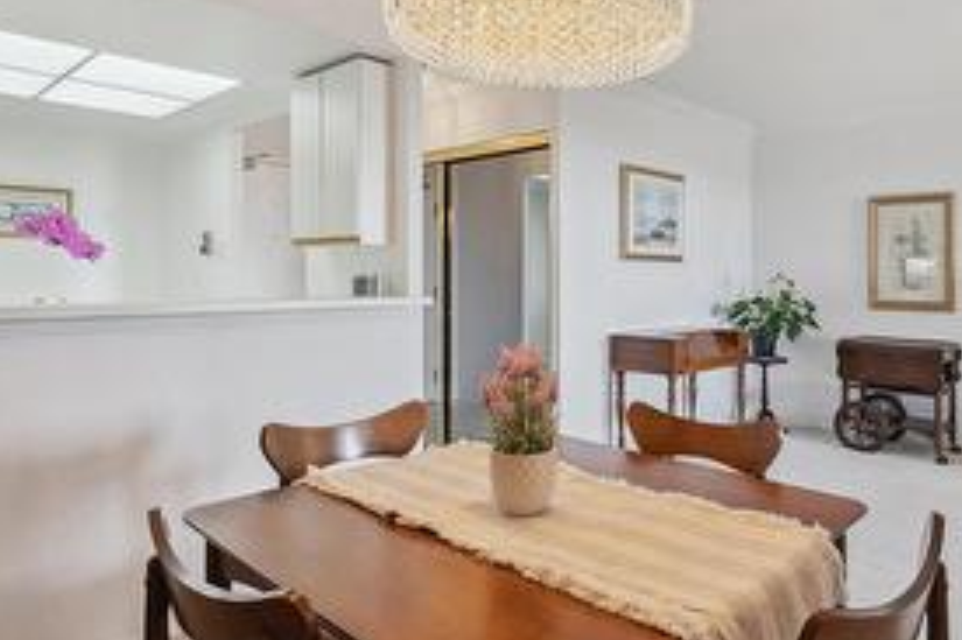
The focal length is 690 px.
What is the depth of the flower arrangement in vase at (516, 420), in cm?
141.5
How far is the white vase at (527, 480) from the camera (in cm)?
141.5
